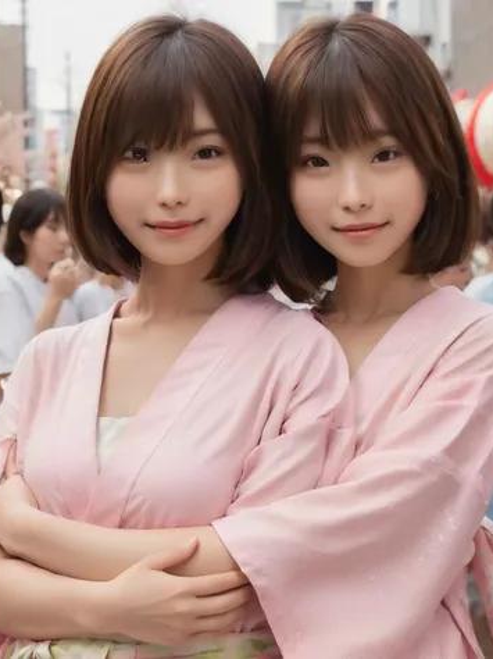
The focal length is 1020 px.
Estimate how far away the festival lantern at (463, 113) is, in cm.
665.4
